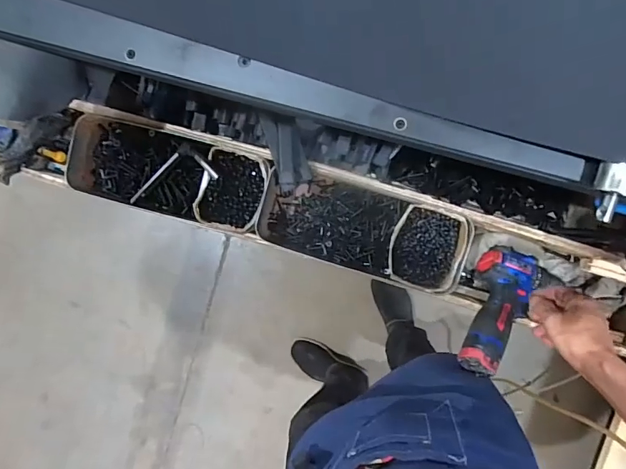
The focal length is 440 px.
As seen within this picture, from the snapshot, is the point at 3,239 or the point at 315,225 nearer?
the point at 315,225

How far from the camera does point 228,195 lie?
697mm

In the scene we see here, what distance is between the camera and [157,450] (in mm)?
1410

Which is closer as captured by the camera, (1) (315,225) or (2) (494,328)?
(2) (494,328)

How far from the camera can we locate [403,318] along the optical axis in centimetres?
122.2

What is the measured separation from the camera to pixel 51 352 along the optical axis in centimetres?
151.8

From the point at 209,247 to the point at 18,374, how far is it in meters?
0.805

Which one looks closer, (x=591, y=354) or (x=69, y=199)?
(x=591, y=354)

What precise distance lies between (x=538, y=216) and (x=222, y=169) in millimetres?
528

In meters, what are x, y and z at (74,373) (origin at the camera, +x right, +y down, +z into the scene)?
(-0.789, 0.460, 1.510)

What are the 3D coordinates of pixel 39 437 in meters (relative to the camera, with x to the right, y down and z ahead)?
(-0.894, 0.666, 1.504)

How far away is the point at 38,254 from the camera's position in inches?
55.86

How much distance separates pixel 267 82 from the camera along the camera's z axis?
0.393 m

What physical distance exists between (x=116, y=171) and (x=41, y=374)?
1.150 meters

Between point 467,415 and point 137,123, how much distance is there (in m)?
0.613

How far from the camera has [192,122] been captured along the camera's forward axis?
721mm

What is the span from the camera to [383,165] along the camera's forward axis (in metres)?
0.688

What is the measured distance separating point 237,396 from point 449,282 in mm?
907

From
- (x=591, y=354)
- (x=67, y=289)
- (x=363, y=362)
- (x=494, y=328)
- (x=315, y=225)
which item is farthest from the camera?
(x=67, y=289)

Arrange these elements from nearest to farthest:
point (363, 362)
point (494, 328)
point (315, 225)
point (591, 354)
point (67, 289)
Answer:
point (591, 354), point (494, 328), point (315, 225), point (363, 362), point (67, 289)

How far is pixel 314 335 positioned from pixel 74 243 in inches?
31.47

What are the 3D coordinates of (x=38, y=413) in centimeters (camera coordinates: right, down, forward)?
(-90.9, 59.4, 152.2)

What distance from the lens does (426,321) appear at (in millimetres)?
1287
